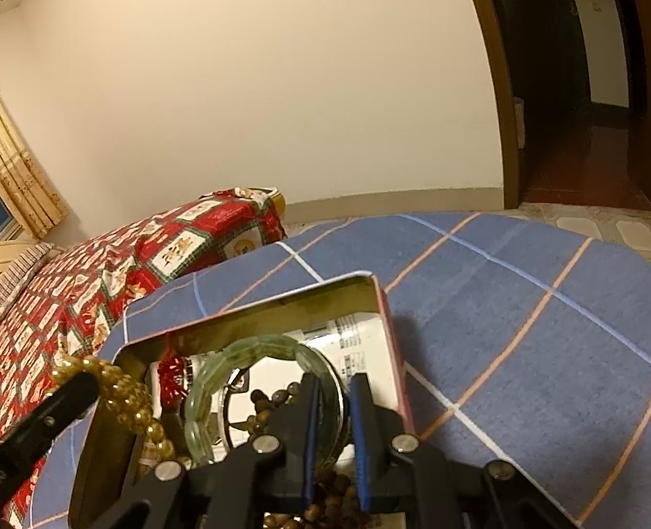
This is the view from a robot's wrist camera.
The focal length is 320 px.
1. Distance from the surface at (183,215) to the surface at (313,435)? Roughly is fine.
About 542mm.
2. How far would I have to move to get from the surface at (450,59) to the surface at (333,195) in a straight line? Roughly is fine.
About 814mm.
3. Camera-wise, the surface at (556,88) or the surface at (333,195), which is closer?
The surface at (333,195).
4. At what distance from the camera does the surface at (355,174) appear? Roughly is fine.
About 1357mm.
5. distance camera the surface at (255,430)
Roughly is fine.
About 156mm.
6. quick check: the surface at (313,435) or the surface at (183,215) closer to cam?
The surface at (313,435).
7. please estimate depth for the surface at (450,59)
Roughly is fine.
About 890mm.
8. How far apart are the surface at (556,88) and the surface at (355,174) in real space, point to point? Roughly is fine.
About 2087mm.
